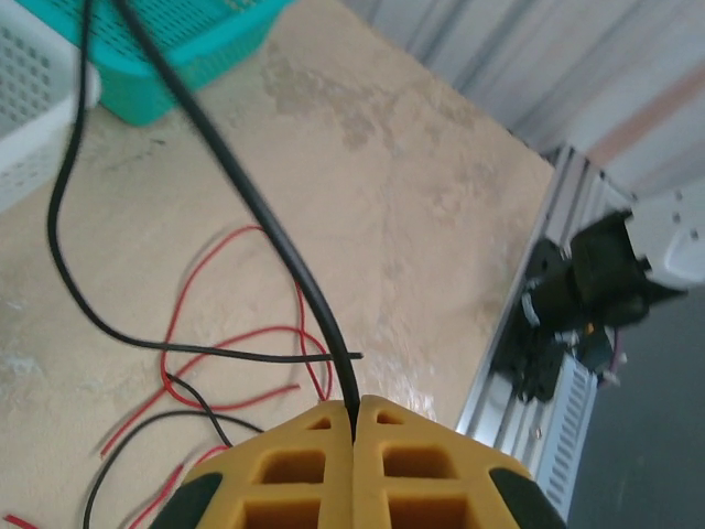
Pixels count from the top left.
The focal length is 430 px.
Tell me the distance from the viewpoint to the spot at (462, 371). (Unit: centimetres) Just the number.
41.0
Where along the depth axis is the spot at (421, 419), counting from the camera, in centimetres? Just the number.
8.0
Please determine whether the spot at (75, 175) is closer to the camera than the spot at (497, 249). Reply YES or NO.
YES
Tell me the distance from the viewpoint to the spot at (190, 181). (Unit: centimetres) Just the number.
39.3
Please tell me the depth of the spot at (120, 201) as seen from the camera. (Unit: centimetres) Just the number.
36.1
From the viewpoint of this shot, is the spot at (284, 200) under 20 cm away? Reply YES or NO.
NO
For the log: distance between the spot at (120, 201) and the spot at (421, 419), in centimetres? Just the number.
35.8
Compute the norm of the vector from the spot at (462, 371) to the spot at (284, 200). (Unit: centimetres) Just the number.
23.9
